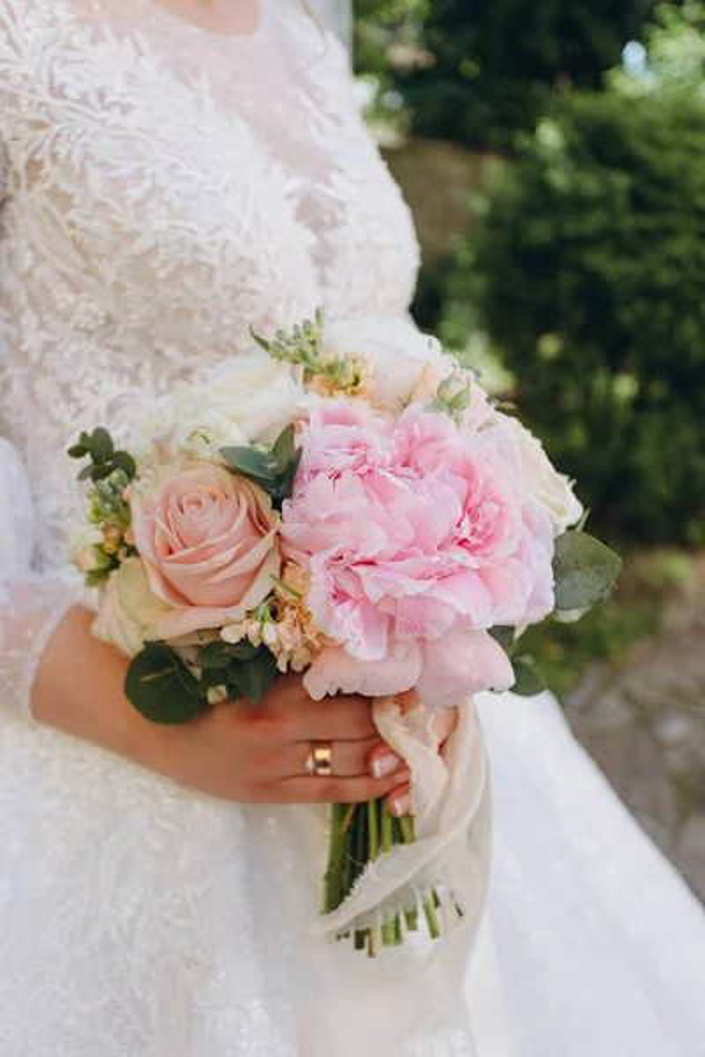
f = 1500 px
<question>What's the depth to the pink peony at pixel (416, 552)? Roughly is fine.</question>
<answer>approximately 70 centimeters</answer>
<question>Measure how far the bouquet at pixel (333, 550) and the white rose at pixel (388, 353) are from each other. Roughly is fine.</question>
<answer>approximately 13 centimeters</answer>
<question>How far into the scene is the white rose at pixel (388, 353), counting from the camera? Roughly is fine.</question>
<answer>approximately 77 centimeters</answer>
